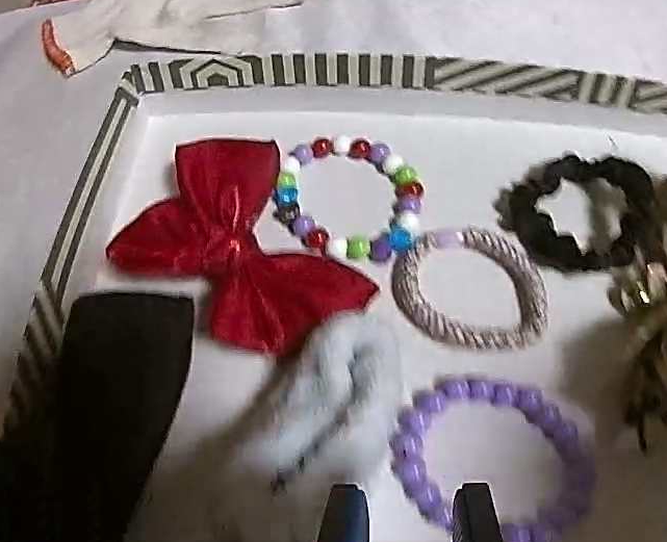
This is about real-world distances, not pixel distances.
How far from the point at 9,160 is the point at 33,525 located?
227mm

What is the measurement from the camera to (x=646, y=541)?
0.632 ft

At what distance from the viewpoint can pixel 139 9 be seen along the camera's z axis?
374 millimetres

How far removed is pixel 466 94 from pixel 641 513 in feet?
0.669

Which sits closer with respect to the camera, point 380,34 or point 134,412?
point 134,412

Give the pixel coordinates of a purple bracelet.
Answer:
[493,459]

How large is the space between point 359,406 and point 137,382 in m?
0.075

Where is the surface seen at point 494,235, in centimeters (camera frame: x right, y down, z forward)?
(6.7, -1.5, 26.1)

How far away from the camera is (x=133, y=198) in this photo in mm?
291

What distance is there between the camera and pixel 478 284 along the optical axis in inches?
10.07

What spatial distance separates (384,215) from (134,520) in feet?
0.529

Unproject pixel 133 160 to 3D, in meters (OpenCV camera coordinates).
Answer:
(-0.099, -0.055, 0.301)

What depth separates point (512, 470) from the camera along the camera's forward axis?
0.212 metres

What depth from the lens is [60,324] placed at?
23.4 cm

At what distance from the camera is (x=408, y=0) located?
1.245 ft

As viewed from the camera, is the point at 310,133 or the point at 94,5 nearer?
the point at 310,133

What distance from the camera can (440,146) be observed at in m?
0.299

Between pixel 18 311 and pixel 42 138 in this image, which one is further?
pixel 42 138
